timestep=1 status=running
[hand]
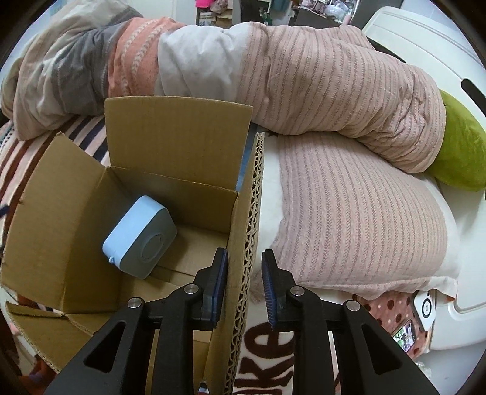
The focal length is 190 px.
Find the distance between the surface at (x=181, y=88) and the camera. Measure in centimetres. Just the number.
23.3

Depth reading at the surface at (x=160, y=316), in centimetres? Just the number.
6.6

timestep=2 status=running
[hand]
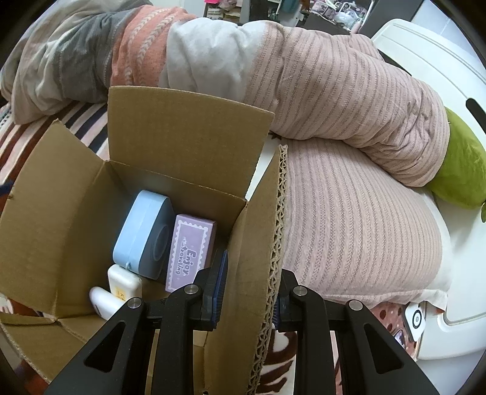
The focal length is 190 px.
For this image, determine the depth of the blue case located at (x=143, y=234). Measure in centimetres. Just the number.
14.3

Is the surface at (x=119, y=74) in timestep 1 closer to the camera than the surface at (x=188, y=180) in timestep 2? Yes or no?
no

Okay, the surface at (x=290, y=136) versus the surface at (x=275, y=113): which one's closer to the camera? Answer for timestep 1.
surface at (x=275, y=113)

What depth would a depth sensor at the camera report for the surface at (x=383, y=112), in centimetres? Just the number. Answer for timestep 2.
20.7

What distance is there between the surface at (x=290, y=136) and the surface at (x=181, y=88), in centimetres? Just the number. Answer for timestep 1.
20.7

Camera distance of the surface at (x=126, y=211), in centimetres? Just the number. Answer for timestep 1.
18.3

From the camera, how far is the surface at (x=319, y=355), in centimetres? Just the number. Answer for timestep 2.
4.3

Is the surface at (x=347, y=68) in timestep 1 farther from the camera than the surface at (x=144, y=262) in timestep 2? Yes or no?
yes

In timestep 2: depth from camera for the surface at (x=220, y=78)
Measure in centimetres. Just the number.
20.7

